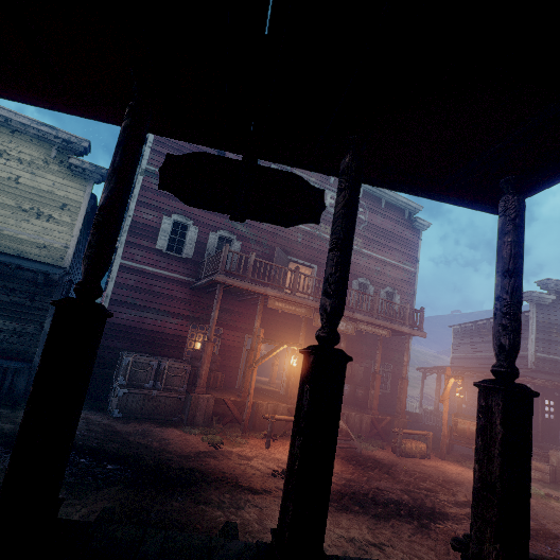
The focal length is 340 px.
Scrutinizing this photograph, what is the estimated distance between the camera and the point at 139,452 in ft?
23.5

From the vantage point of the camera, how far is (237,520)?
199 inches

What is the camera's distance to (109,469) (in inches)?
236

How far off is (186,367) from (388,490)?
6.59 m

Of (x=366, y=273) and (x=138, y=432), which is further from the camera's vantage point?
(x=366, y=273)

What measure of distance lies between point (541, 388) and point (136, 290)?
63.7 ft

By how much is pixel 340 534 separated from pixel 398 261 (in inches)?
653

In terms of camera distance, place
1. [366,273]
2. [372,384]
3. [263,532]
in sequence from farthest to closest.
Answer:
[366,273]
[372,384]
[263,532]

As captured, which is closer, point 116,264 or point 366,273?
point 116,264

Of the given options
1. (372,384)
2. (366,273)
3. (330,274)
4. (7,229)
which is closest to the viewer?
(330,274)

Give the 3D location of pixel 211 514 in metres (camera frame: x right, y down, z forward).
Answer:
(-1.06, 3.63, 5.10)

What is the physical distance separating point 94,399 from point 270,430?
6198 mm

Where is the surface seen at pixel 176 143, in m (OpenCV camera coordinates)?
(-4.37, -5.73, 14.20)

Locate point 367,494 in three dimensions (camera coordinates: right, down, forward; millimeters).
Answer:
(1907, 4710, 7444)

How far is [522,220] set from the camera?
3353 millimetres

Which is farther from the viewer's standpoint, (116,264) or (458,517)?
(116,264)

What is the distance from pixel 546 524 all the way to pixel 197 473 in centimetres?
796

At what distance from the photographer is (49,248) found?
11.3 metres

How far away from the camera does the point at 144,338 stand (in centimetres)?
1264

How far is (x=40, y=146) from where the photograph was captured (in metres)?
11.6

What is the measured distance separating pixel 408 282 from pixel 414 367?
41.5 metres

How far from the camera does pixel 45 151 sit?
38.1ft

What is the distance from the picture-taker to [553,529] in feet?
25.0
